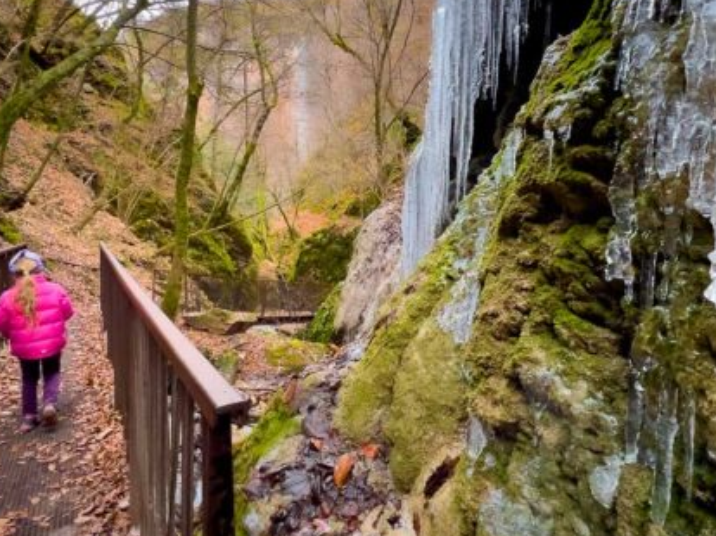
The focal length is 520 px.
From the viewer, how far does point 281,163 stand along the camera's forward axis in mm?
26445

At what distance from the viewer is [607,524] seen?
7.52 ft

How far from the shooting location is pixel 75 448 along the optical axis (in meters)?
4.73

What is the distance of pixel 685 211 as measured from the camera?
2057 mm

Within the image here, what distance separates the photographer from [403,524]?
3217 millimetres

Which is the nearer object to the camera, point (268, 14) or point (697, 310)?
point (697, 310)

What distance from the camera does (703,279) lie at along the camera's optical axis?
2.00m

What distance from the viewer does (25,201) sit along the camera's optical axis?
13.6 m

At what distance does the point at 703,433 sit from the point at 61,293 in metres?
4.96

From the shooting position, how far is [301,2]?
1622 cm

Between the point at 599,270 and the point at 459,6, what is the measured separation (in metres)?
4.06

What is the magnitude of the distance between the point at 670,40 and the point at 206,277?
54.2ft

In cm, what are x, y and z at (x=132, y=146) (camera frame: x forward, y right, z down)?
(1625, -665, -373)

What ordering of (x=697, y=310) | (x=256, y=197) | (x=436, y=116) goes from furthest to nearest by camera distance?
(x=256, y=197) > (x=436, y=116) > (x=697, y=310)

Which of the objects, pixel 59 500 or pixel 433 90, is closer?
pixel 59 500

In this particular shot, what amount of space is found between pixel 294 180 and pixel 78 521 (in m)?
23.3

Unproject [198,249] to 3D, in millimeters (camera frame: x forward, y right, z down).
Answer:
(18202, -5218, -697)

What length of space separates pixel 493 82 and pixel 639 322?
12.6ft

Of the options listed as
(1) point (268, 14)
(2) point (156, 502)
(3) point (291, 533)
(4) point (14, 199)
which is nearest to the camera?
(2) point (156, 502)

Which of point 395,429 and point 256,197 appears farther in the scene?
point 256,197

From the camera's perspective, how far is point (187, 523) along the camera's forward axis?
1749mm

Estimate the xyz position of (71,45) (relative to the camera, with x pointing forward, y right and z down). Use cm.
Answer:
(1699, -889, -707)

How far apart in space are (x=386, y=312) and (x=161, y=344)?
3139mm
